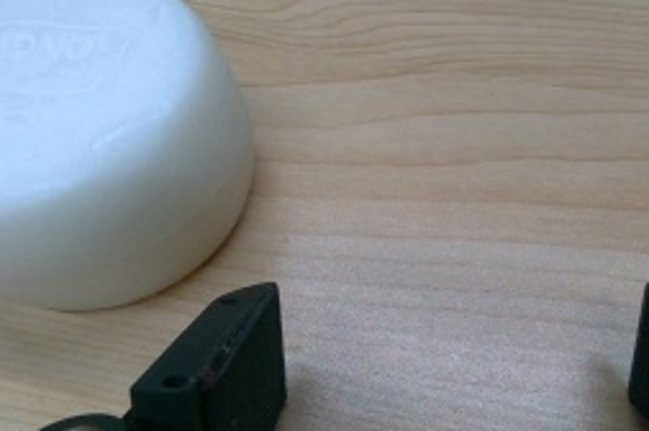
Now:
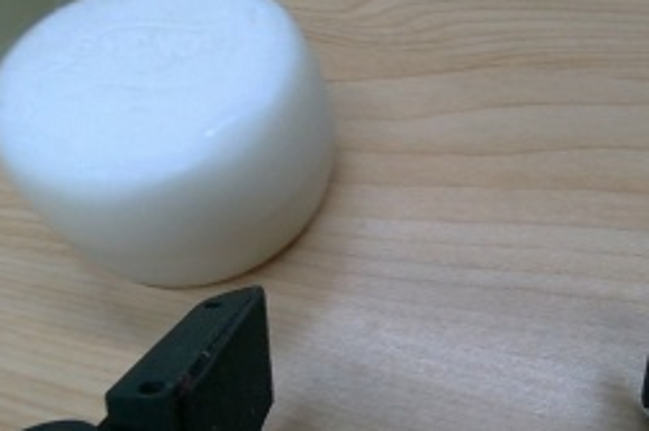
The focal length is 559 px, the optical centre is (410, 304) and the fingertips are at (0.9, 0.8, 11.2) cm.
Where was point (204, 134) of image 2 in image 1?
[99, 143]
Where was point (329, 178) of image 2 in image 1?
[249, 190]
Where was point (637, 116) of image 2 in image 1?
[573, 126]
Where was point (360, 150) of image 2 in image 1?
[285, 160]
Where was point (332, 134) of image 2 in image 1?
[249, 142]
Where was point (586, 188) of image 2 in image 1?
[519, 201]
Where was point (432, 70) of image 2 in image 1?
[364, 75]
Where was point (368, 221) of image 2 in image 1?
[291, 237]
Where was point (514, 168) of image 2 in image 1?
[446, 179]
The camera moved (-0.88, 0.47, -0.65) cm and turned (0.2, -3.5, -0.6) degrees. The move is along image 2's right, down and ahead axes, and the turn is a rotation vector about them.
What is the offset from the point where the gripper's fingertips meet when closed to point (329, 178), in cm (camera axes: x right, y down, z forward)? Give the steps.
Match in image 1: (249, 190)
Lens distortion: small
With the camera's turn undone = (249, 190) rotated by (-0.2, 3.5, 0.6) degrees = (287, 192)
Parallax in x = 287 - 329 = -42 px
Pixels from centre = 287 - 410 = -123 px
Depth = (focal length * move right - pixels from centre * move ahead) / parallax = (559 * (-0.88) - (-123) * (-0.65)) / (-42) = (-491.92 - 79.95) / (-42) = -571.87 / (-42) = 13.6 cm
Right of the camera = (x - centre x) * depth / focal length = (329 - 410) * 13.6 / 559 = -2.0 cm
Down from the camera = (y - centre y) * depth / focal length = (178 - 304) * 13.6 / 559 = -3.1 cm
Offset = (right, down, depth) - fingertips = (-2.0, -3.1, 13.6) - (0.9, 0.8, 11.2) = (-2.9, -3.9, 2.4) cm
Would closing now pinch that exact spot? no
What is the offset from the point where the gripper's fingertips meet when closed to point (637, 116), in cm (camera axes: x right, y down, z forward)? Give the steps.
Match in image 1: (573, 126)
Lens distortion: small, but there's too little parallax to triangulate reliably
Estimated depth ~ 14.3 cm
Right of the camera = (x - centre x) * depth / focal length = (637 - 410) * 14.3 / 559 = 5.8 cm
Down from the camera = (y - centre y) * depth / focal length = (116 - 304) * 14.3 / 559 = -4.8 cm
Offset = (right, down, depth) - fingertips = (5.8, -4.8, 14.3) - (0.9, 0.8, 11.2) = (4.9, -5.6, 3.1) cm
Would closing now pinch that exact spot? no
